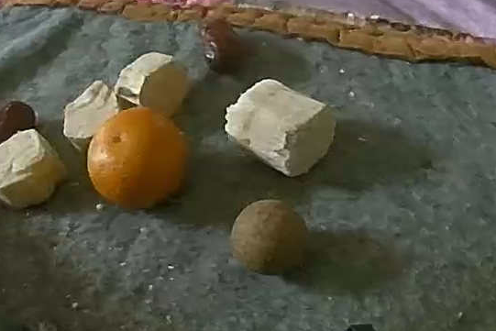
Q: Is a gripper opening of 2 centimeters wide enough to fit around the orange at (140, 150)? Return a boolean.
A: False
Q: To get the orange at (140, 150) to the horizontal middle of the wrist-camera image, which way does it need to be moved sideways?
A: Right.
